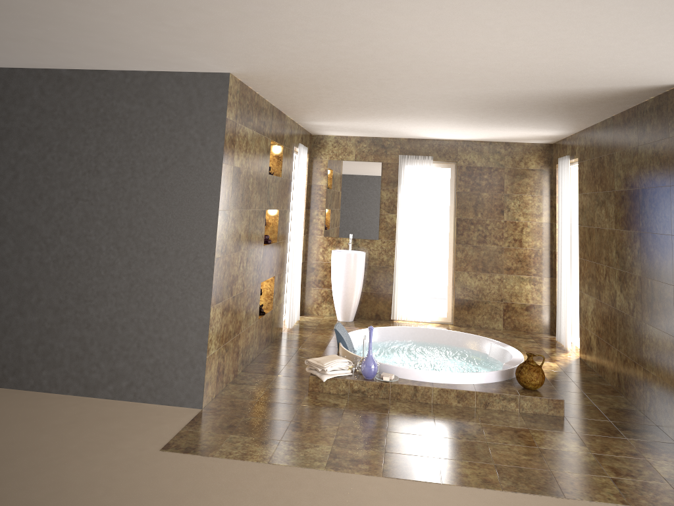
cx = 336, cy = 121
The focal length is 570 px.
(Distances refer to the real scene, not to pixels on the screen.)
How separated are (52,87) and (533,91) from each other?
12.9ft

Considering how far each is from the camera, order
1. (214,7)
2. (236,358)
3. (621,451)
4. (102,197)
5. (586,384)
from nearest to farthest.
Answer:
(214,7) < (621,451) < (102,197) < (236,358) < (586,384)

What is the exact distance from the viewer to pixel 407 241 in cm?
780

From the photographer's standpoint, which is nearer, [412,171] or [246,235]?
[246,235]

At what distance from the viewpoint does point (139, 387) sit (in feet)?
13.8

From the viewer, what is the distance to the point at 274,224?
6.30 metres

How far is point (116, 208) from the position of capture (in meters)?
4.44

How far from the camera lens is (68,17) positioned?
3276 mm

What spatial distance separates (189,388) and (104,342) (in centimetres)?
74

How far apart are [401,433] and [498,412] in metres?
0.95

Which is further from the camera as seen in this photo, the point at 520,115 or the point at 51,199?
the point at 520,115

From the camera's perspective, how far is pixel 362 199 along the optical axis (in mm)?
7996

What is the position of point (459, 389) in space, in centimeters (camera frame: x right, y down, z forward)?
(97, 212, 452)

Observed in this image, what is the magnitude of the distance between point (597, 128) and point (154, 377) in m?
4.76

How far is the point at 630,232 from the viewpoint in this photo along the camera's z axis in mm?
4934

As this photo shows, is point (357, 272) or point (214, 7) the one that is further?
point (357, 272)

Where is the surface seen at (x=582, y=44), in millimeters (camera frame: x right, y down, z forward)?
(1406, -444, 3262)

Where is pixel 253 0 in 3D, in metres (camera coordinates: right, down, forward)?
(-0.42, -0.60, 2.84)

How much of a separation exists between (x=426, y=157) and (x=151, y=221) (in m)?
4.46

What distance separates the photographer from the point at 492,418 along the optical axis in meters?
4.26

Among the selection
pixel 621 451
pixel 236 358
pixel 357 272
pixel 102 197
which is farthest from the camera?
pixel 357 272

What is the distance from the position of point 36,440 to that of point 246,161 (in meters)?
2.45

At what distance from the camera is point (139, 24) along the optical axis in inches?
132
